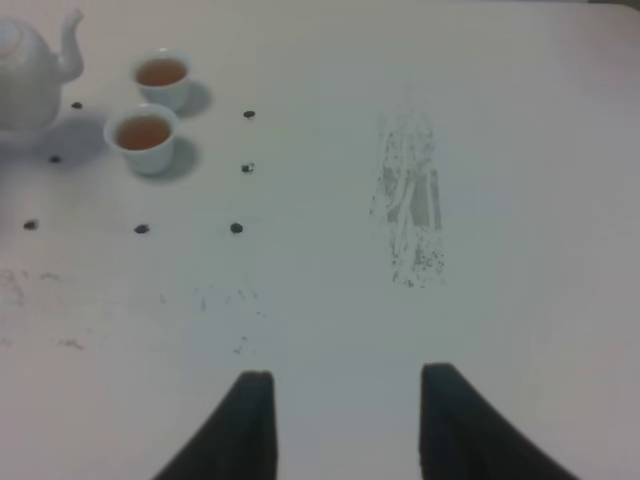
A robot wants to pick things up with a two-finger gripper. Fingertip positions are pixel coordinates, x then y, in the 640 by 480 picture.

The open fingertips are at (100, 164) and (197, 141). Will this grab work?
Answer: Yes

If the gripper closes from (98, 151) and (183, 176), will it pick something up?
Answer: Yes

